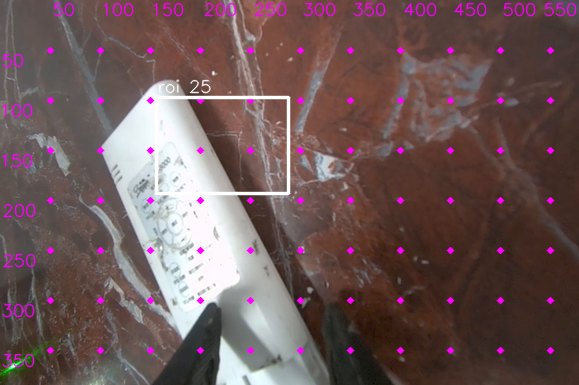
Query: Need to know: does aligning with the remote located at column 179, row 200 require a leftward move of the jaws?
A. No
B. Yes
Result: B.
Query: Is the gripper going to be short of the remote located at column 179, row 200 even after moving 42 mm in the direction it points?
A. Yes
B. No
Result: B.
